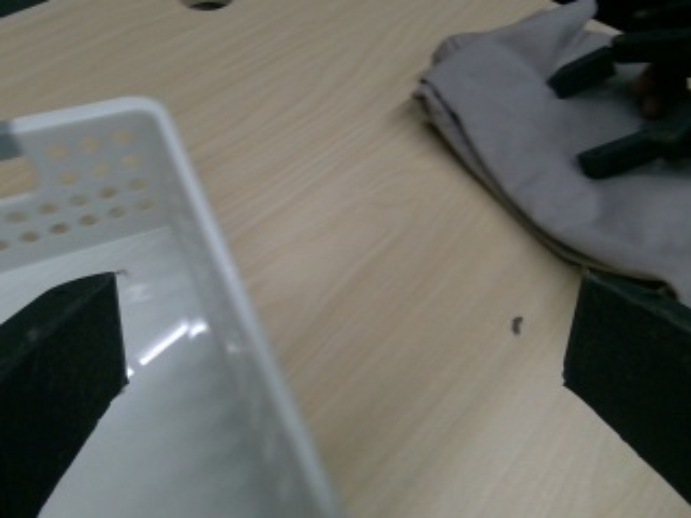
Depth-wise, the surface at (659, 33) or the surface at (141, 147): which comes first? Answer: The surface at (141, 147).
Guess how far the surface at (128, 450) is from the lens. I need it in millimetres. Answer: 201 millimeters.
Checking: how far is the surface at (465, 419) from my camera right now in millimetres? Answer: 231 millimeters.
